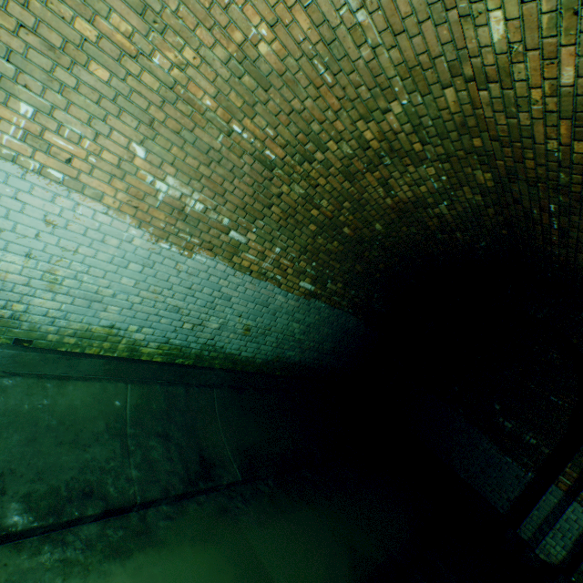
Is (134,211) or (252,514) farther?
(252,514)

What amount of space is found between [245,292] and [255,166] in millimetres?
1749

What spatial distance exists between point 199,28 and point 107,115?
1028 mm

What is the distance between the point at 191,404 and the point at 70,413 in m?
1.42

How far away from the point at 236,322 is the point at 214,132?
2.54m

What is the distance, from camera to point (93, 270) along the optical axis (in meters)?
3.00

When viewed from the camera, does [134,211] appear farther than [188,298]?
No

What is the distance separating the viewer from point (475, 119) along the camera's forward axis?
2.77 metres

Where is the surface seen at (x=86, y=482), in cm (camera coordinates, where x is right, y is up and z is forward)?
(-186, -174, 265)

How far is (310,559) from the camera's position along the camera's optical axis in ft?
10.8

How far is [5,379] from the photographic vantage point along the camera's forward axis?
109 inches

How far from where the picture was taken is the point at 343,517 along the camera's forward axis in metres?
4.14

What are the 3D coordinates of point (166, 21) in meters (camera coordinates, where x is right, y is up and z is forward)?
(-0.94, 2.03, 2.19)

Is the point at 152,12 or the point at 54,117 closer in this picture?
the point at 152,12

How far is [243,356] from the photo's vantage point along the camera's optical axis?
4.84 metres

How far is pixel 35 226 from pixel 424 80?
3.66 meters

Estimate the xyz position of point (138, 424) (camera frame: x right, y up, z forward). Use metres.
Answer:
(-1.79, -1.55, 3.39)

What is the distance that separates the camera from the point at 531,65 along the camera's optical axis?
1.94 meters

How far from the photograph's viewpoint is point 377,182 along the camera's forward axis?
3879 millimetres

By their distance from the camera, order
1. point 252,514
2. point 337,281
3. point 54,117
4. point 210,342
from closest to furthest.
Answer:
1. point 54,117
2. point 252,514
3. point 210,342
4. point 337,281

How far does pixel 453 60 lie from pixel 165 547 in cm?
482

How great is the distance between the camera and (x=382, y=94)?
2.75 m

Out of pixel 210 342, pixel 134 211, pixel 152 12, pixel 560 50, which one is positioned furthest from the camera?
pixel 210 342
